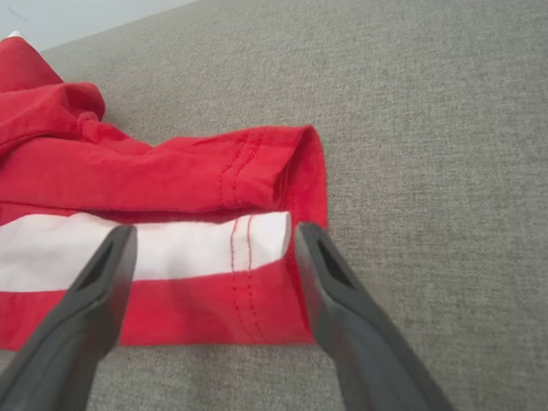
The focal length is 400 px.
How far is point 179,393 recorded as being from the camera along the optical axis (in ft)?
0.404

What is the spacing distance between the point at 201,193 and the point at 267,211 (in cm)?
2.4

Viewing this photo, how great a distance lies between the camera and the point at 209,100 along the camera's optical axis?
0.708ft

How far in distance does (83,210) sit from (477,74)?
0.165 m

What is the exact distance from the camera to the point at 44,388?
0.060 metres

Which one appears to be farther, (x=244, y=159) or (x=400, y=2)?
(x=400, y=2)

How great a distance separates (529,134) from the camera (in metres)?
0.136

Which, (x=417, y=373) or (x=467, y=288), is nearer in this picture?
(x=417, y=373)

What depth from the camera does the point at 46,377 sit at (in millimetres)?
62

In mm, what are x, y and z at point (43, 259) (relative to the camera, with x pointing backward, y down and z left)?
(-155, 22, 96)

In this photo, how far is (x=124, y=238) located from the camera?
3.85 inches

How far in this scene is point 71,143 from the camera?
0.158 metres

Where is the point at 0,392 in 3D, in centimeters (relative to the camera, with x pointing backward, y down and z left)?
(-5.7, 3.0, 4.4)

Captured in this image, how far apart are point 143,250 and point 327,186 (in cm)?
7.0

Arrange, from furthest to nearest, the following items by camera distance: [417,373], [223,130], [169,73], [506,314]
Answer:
[169,73] → [223,130] → [506,314] → [417,373]

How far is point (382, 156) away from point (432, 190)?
0.079ft

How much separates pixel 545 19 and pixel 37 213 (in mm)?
221

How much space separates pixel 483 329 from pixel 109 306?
0.306ft

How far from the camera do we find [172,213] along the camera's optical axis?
5.89 inches

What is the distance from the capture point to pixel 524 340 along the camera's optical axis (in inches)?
4.03

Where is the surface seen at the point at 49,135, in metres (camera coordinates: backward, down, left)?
(-0.164, -0.031, 0.097)

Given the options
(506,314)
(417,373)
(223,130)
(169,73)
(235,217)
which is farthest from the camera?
(169,73)
